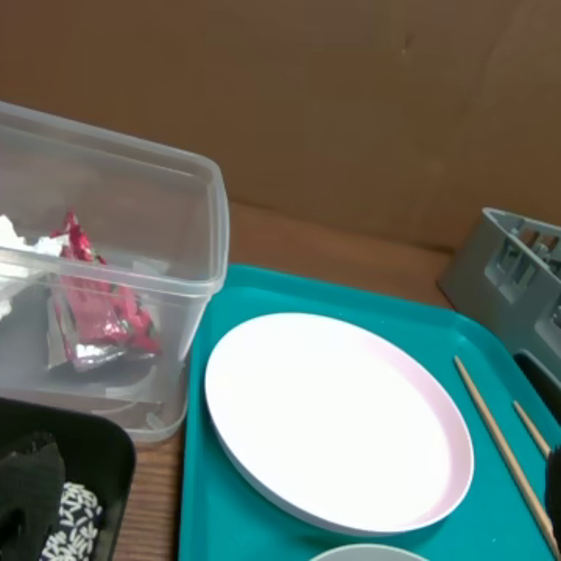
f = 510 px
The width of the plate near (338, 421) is 7 in.
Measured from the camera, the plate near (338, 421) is 14 in away.
